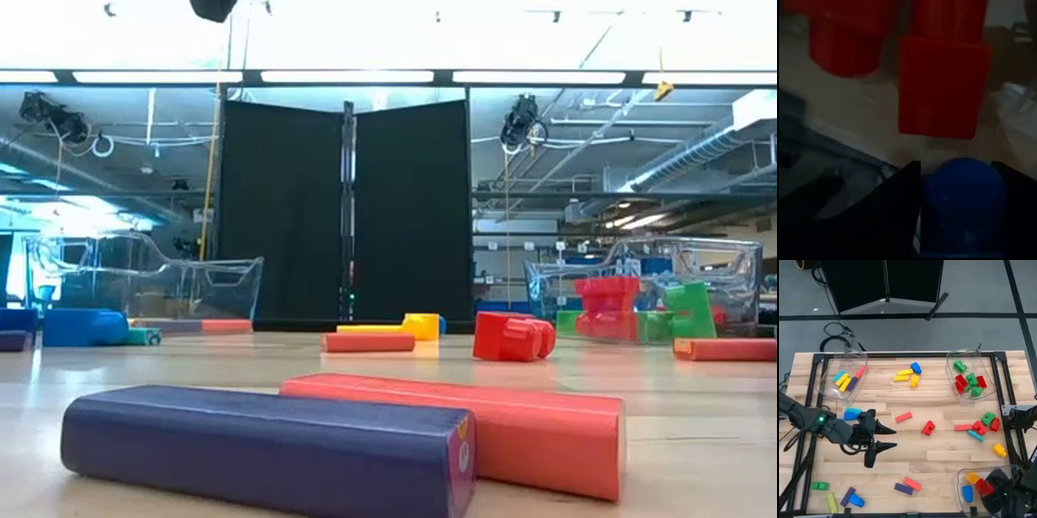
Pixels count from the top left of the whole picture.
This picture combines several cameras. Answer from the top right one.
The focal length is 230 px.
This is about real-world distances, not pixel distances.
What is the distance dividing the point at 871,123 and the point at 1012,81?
0.273 ft

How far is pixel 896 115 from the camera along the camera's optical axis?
139 millimetres

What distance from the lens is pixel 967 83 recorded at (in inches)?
3.35

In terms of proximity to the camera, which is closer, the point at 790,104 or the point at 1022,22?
the point at 1022,22

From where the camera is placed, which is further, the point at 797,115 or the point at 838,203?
the point at 838,203

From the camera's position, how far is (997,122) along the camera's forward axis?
129 mm

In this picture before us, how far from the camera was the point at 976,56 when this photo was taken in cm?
8.0

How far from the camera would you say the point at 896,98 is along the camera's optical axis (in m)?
0.133

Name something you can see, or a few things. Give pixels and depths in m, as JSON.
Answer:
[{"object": "blue stub", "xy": [963, 193], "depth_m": 0.077}]

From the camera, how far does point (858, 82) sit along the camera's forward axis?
0.132 meters

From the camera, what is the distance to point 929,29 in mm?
79

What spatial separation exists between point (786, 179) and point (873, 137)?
76 millimetres

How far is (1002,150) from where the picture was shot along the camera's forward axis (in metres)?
0.137

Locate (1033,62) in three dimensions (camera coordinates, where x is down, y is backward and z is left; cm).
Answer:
(-3.3, -10.8, -6.1)

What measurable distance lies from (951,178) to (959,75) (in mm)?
37

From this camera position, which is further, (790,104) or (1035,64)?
(790,104)

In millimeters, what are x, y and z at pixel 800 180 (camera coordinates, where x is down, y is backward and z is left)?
(37, -174, 75)

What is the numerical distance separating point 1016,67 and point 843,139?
11.1cm
